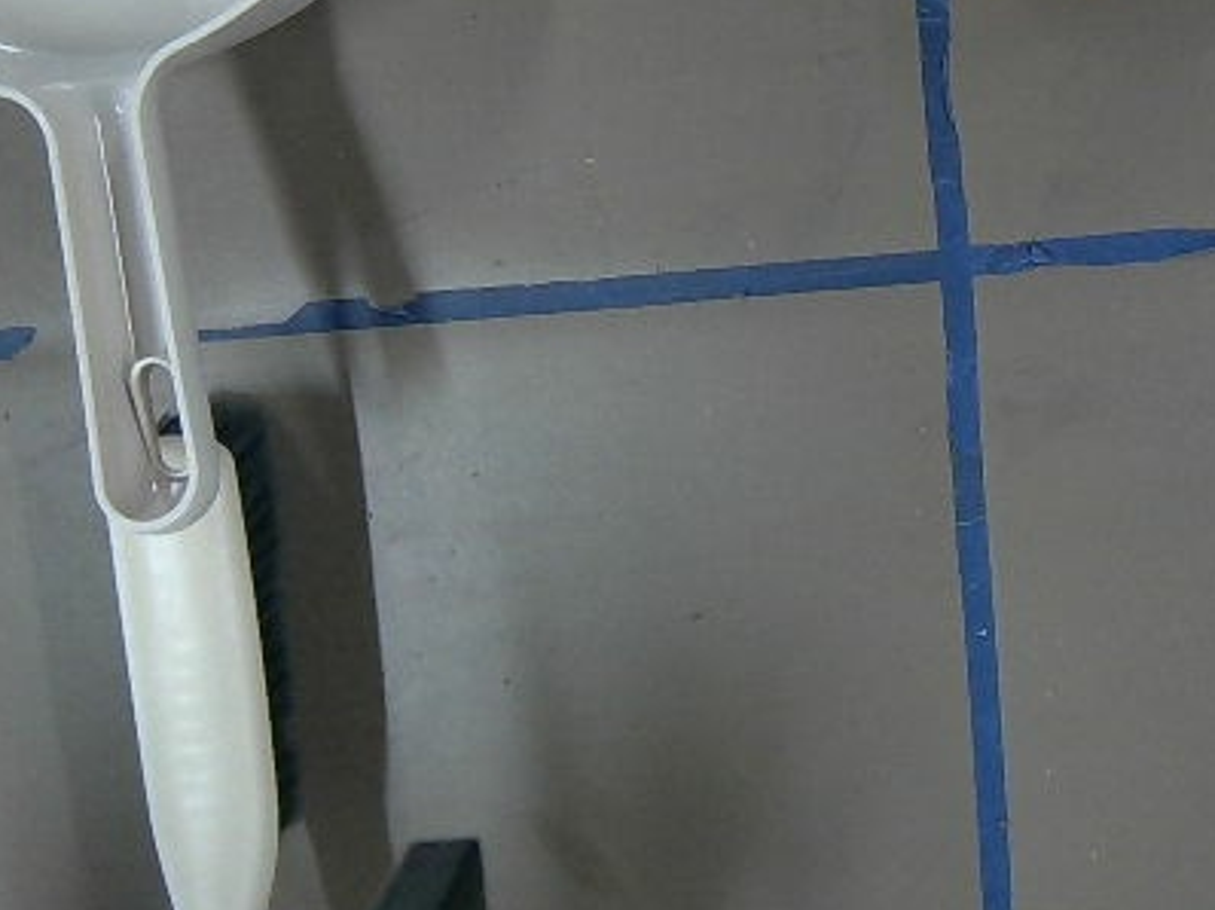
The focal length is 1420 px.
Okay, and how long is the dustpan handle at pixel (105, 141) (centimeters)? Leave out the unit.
12.5
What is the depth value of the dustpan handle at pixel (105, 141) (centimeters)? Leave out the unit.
39.4
